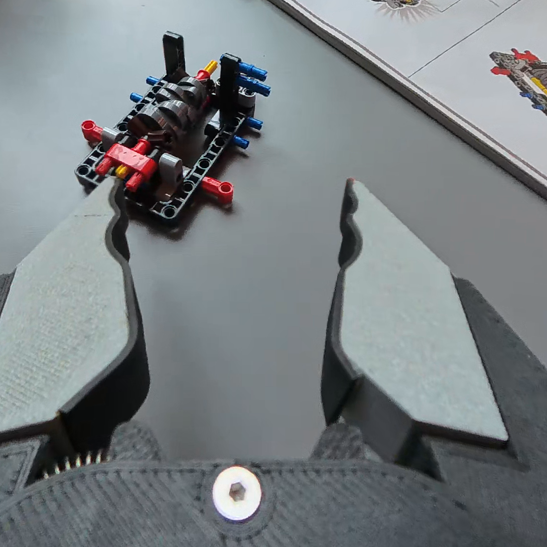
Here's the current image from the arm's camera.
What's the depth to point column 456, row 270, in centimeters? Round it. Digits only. 19
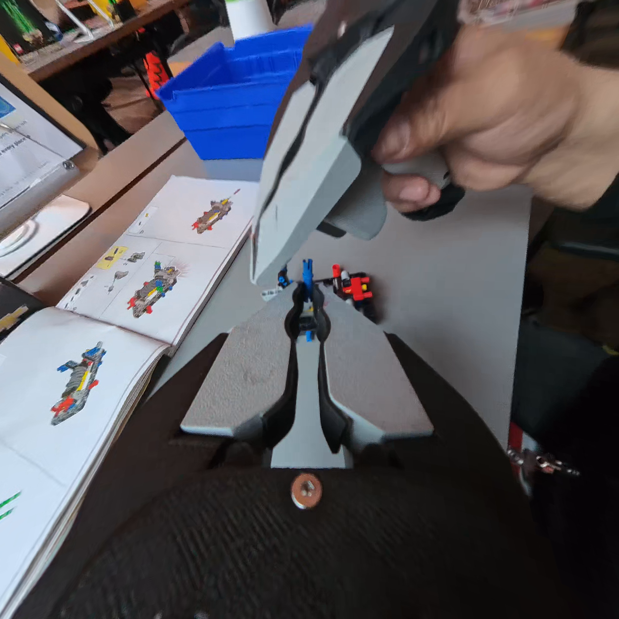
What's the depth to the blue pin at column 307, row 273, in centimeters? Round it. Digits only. 14
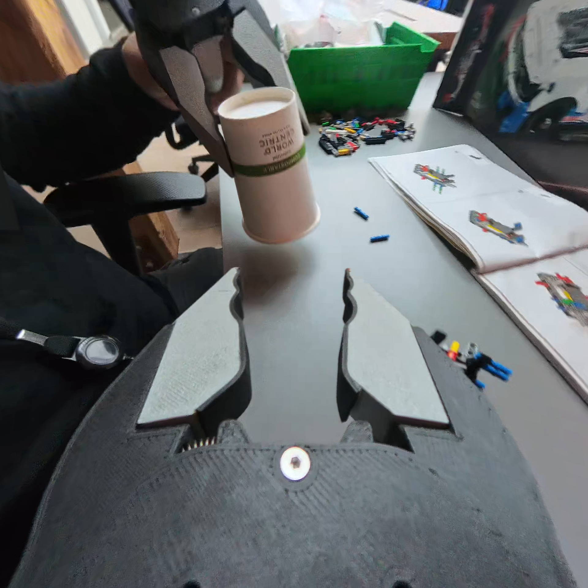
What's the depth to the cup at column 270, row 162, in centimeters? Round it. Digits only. 20
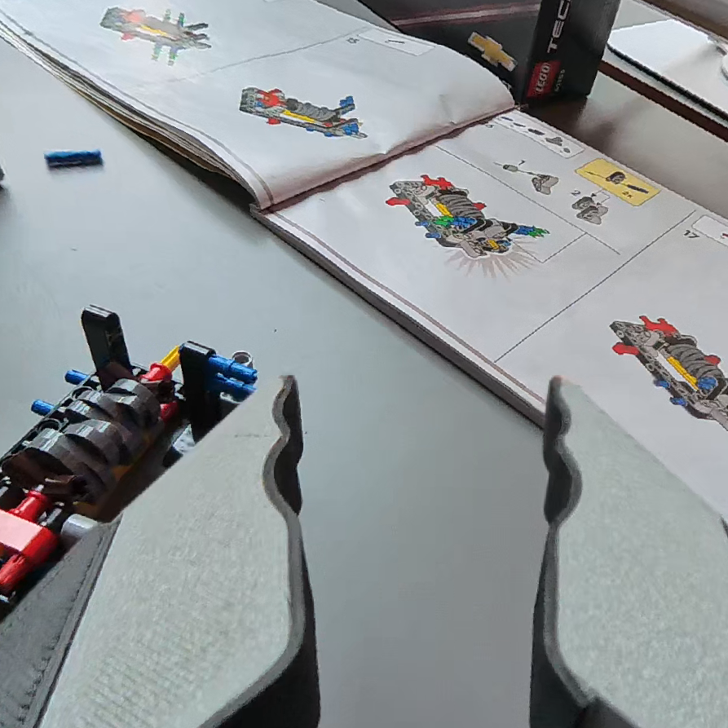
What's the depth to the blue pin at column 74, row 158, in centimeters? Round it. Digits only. 33
